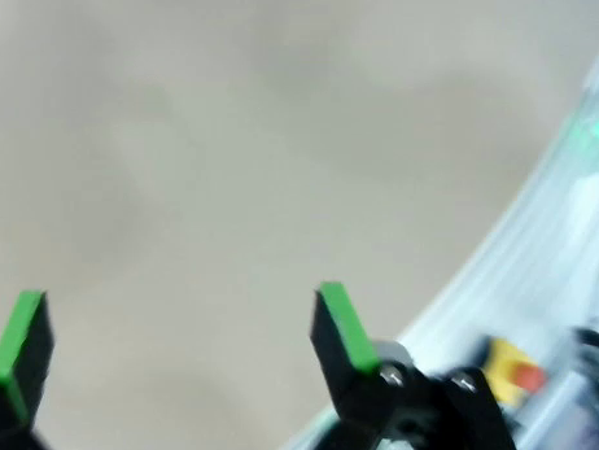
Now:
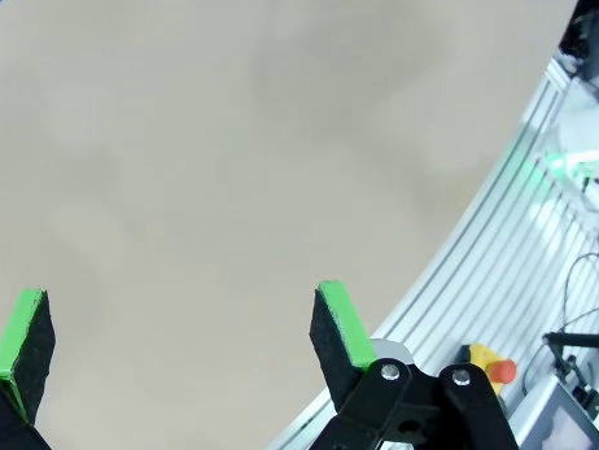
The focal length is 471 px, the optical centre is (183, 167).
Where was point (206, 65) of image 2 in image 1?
[193, 21]
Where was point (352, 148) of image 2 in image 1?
[378, 131]
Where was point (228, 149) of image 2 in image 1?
[219, 134]
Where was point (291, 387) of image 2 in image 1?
[284, 410]
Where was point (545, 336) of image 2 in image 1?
[569, 333]
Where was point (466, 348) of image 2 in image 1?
[486, 340]
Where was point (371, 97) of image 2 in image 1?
[407, 64]
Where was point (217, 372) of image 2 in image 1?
[200, 395]
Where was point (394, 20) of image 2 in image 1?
out of view
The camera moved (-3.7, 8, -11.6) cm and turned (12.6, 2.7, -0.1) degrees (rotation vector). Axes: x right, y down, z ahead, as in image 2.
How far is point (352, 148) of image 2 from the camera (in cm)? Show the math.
Same point in image 1: (378, 131)
Lens distortion: too large to triangulate
Depth by eye ≈ 52.5 cm
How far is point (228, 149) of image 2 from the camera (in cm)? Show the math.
Same point in image 1: (219, 134)
Lens distortion: small
Without the rotation = (219, 134) rotated by (-12.6, -2.7, 0.1) degrees = (197, 238)
Shift in y = 238 - 149 = 89 px
Pixels from centre = 238 - 167 = 71 px
Depth = (focal length · move down - pixels from centre · move ahead) / shift = (471 · 8 - 71 · (-11.6)) / 89 = (3768 - (-823.6)) / 89 = 4591.6 / 89 = 51.6 cm
